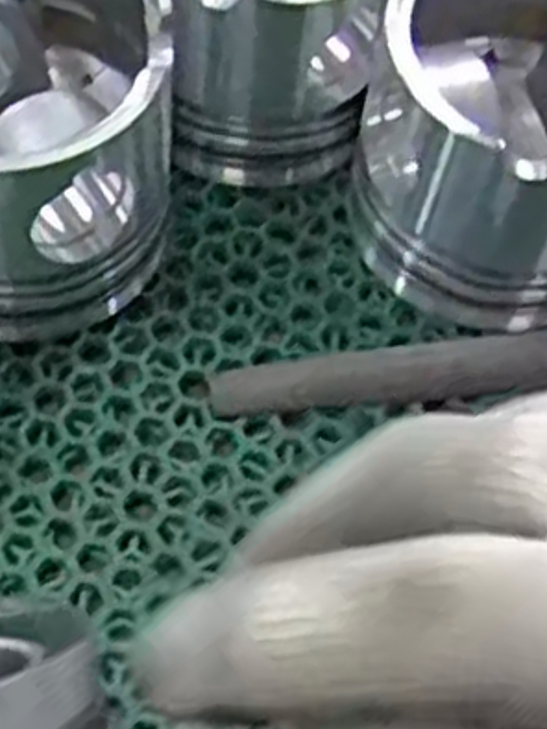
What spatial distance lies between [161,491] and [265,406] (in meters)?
0.041

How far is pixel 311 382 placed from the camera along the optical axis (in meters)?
0.365

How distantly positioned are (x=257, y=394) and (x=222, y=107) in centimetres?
9.4

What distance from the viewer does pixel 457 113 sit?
0.328 metres

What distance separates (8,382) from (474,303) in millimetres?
142

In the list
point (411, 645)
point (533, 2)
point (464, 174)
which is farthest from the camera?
point (533, 2)

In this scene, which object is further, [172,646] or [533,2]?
[533,2]

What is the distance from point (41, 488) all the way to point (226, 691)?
19.9 cm

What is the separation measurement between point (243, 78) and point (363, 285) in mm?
73

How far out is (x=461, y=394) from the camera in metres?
0.366

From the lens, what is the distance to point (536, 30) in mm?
388

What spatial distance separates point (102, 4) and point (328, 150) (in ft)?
0.284

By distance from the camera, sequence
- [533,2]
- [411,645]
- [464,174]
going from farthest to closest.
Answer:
1. [533,2]
2. [464,174]
3. [411,645]

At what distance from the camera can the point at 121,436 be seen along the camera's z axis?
0.353 meters

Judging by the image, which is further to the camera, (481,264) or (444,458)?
(481,264)

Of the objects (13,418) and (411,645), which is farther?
(13,418)

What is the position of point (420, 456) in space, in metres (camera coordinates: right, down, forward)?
(0.020, 0.013, 0.165)

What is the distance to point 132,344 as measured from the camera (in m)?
0.370

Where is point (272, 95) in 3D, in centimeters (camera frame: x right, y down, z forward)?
(0.0, -8.4, 39.4)

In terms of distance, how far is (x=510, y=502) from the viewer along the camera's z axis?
160mm

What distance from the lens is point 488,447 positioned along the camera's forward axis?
0.165 m

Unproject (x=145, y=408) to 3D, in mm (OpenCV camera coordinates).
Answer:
(-38, 13, 358)

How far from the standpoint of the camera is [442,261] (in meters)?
0.368
